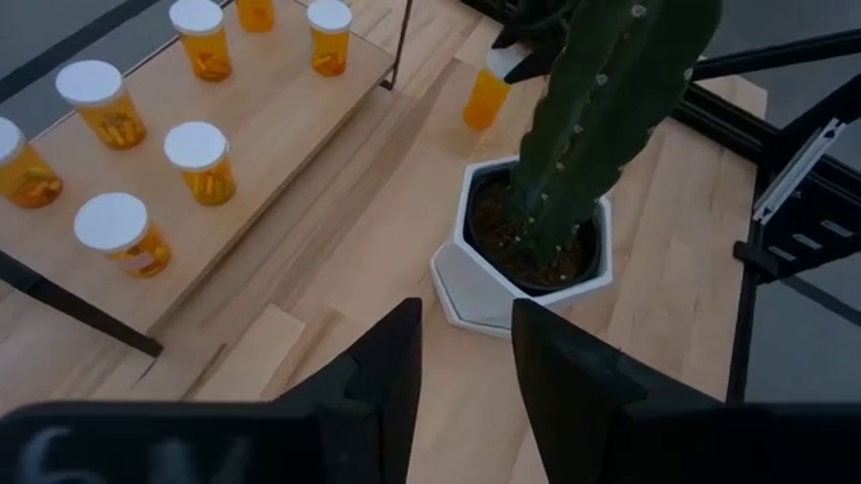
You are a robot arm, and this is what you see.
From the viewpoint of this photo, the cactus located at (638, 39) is 7.5 inches away.
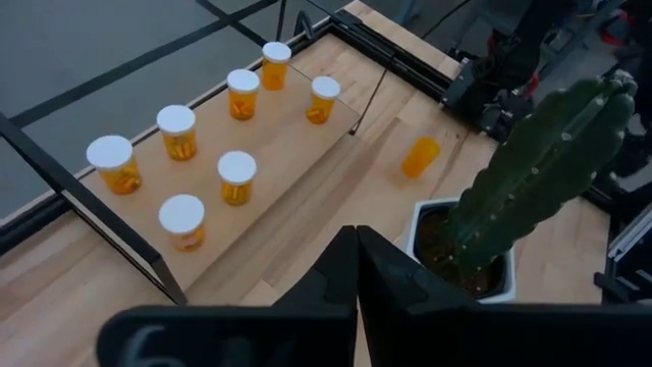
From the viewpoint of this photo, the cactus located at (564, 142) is 8.9 inches away.
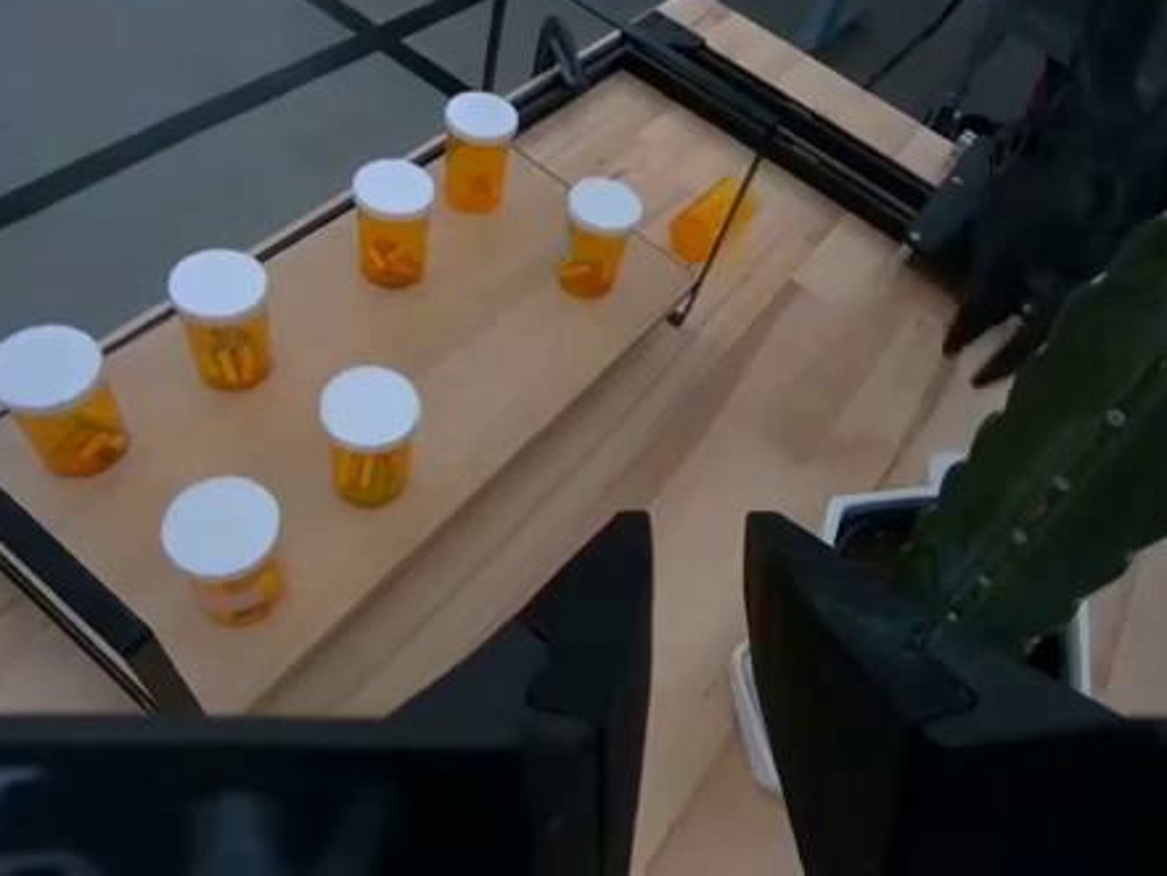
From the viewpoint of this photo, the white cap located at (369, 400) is 15.7 inches away.
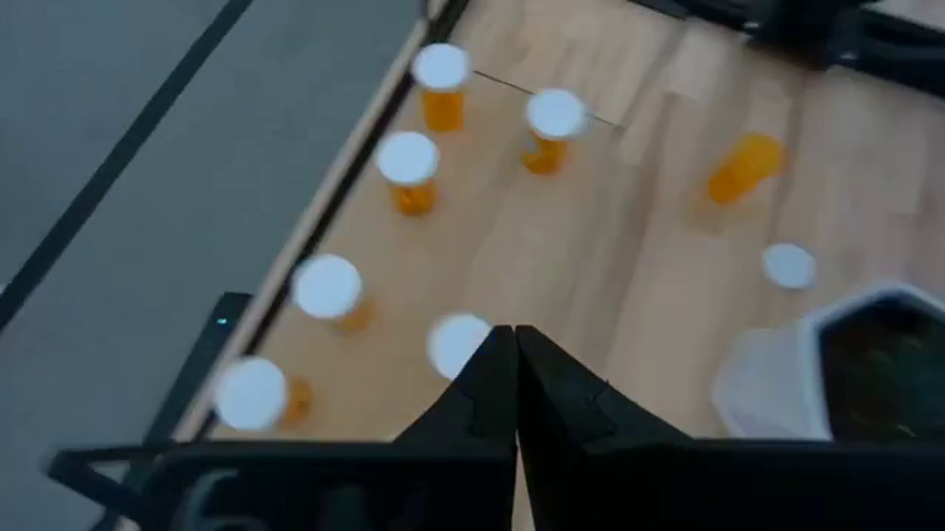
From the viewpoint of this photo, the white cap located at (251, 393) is 11.8 inches away.
